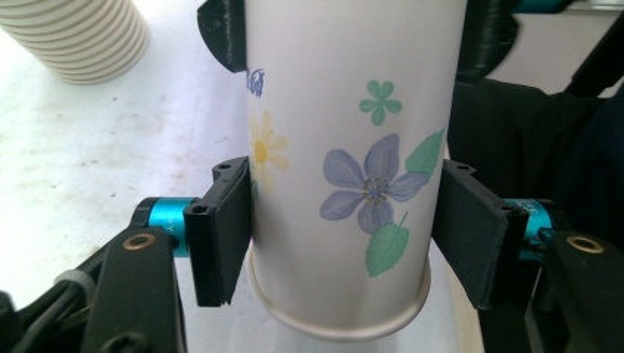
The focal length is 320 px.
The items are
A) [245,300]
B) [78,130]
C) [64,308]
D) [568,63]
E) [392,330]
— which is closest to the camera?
[64,308]

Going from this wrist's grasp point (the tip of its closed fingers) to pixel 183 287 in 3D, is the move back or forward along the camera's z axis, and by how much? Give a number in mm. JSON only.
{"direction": "forward", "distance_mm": 47}

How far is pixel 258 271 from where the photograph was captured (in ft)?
0.285

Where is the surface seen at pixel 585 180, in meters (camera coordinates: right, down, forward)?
(0.223, 0.003, 0.259)

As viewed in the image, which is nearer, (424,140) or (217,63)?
(424,140)

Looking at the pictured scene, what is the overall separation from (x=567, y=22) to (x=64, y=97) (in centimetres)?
127.4

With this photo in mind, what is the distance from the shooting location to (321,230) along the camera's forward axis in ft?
0.227

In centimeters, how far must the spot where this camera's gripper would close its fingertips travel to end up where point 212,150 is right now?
10.6

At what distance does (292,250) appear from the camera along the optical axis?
7.3 cm

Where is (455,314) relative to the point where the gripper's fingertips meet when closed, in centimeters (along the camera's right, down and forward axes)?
(5.9, 5.9, 3.9)

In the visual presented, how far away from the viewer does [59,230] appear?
6.94 inches

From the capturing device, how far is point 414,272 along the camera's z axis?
8.1 cm

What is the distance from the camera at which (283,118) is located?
0.064m

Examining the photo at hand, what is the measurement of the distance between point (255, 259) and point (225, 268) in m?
0.019

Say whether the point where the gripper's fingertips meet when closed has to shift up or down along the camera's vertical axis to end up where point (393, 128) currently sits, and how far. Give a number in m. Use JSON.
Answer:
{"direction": "up", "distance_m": 0.017}

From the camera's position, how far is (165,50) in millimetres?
224

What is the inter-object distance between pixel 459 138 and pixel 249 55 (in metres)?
0.288

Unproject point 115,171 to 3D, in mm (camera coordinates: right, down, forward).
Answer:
(-117, -3, 189)

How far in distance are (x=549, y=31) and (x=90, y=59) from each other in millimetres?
1198

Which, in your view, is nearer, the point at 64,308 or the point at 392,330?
the point at 64,308

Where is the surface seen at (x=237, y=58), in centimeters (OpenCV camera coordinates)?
(-1.7, -2.7, 7.2)

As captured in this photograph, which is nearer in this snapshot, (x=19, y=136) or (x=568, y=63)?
(x=19, y=136)

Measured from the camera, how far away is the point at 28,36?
17.9cm

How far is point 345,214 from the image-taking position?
67 mm

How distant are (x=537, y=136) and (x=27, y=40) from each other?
40.0 centimetres

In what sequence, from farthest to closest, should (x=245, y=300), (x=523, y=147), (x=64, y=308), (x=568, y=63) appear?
(x=568, y=63), (x=523, y=147), (x=245, y=300), (x=64, y=308)

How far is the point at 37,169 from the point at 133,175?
0.061 m
